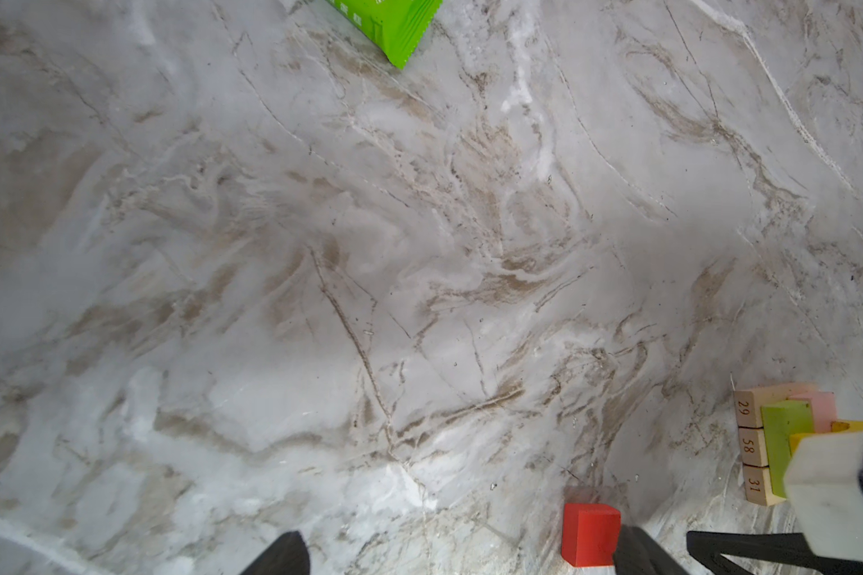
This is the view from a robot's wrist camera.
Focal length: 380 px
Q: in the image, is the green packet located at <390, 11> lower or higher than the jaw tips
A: The green packet located at <390, 11> is higher in the image.
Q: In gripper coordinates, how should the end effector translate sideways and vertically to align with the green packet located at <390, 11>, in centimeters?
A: Move 3.7 centimeters to the left and 14.4 centimeters up.
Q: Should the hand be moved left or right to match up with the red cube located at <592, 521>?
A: Hmm, right.
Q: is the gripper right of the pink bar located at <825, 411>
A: No
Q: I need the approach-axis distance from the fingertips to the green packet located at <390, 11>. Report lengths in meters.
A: Close to 0.196 meters.
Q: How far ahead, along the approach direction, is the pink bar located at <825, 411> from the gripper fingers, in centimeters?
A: 16.0 centimeters in the pointing direction.
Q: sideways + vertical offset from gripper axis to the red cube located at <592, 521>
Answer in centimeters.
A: To center the red cube located at <592, 521> on the tool axis, the gripper moves 7.6 centimeters to the right and 10.0 centimeters down.
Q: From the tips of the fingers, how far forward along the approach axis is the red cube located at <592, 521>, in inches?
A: Estimated 3.6 inches.
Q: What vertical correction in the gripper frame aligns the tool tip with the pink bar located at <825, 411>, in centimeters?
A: The gripper's vertical error to the pink bar located at <825, 411>, expressed in its own frame, is 8.0 centimeters down.
